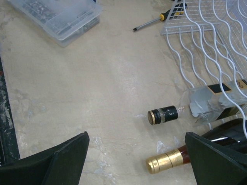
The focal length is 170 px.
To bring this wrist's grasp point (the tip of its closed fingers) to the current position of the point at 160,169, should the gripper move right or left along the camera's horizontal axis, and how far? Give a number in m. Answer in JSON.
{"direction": "right", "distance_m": 0.052}

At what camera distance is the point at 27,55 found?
386 mm

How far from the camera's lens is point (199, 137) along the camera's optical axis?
4.54 inches

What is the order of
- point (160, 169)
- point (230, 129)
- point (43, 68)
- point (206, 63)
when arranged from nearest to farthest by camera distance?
point (160, 169)
point (230, 129)
point (43, 68)
point (206, 63)

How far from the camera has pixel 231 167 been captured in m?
0.070

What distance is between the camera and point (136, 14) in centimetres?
48.4

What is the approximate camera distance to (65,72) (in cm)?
38.2

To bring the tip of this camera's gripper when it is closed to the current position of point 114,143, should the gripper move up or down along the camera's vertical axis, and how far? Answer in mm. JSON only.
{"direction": "down", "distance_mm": 65}

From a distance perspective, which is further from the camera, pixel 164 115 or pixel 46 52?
pixel 46 52

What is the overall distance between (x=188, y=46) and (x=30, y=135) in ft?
1.432

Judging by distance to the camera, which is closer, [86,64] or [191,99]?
[191,99]

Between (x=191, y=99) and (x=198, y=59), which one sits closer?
(x=191, y=99)

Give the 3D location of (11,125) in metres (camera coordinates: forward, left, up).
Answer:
(0.326, 0.205, -0.061)

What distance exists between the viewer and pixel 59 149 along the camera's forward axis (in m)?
0.099

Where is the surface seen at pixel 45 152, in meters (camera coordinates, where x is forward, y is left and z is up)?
(0.096, 0.043, -0.033)

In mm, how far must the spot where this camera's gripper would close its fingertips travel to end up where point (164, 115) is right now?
180

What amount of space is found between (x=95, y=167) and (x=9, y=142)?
0.518ft

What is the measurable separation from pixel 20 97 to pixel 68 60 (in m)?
0.124

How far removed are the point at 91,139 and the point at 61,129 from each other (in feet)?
0.199

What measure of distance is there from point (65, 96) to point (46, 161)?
0.292 m

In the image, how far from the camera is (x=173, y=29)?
47.5 centimetres

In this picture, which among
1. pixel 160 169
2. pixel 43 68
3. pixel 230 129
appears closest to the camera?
pixel 160 169

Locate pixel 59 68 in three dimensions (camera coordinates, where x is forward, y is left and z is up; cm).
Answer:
(38.4, 14.0, 5.3)

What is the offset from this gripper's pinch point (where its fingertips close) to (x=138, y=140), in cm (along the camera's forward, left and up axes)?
(19.8, -1.8, -6.1)

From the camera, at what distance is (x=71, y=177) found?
109 millimetres

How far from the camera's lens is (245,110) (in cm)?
34.4

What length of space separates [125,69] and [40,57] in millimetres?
189
